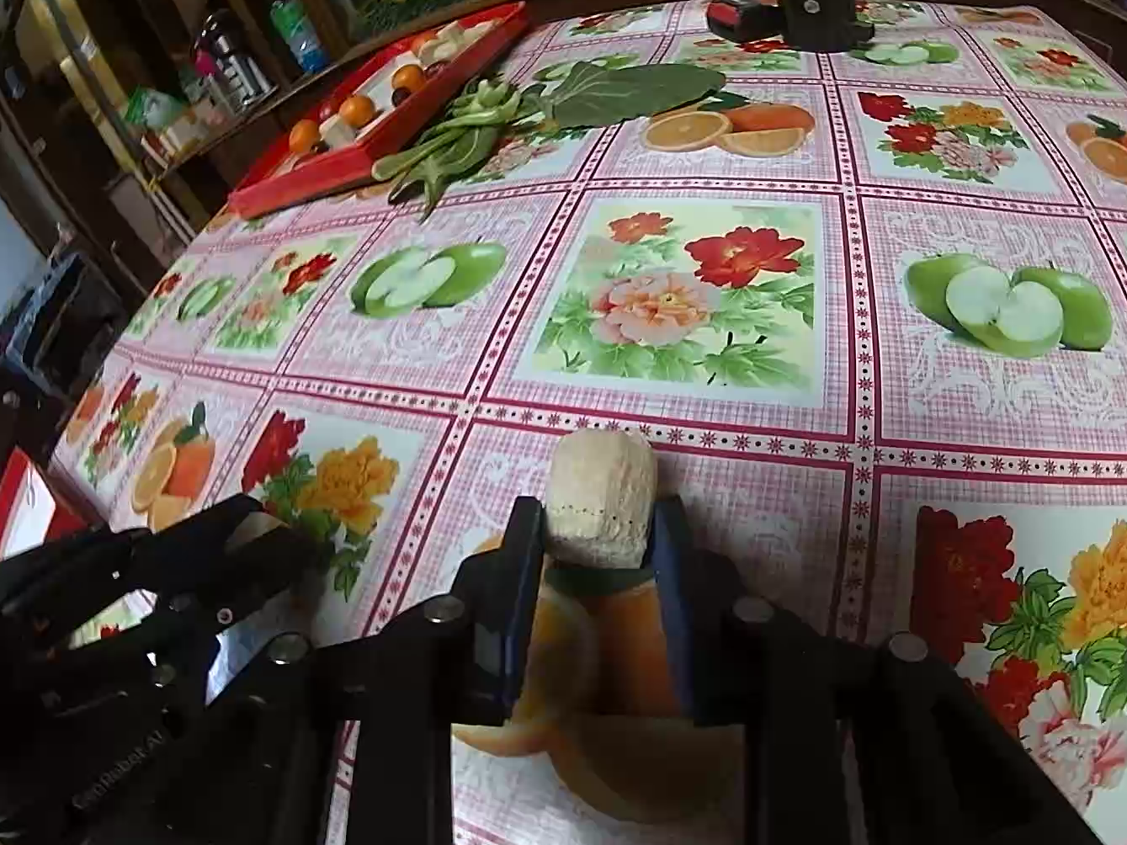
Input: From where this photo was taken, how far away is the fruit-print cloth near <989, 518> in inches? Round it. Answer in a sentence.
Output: Measured from the camera, the fruit-print cloth near <989, 518> is 4 in away.
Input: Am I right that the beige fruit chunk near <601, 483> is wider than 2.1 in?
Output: No.
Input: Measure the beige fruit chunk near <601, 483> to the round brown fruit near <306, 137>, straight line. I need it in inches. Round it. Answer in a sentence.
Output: The vector from the beige fruit chunk near <601, 483> to the round brown fruit near <306, 137> has a length of 18 in.
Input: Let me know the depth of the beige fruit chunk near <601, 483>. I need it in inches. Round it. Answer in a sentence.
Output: The z-distance from the camera to the beige fruit chunk near <601, 483> is 4 in.
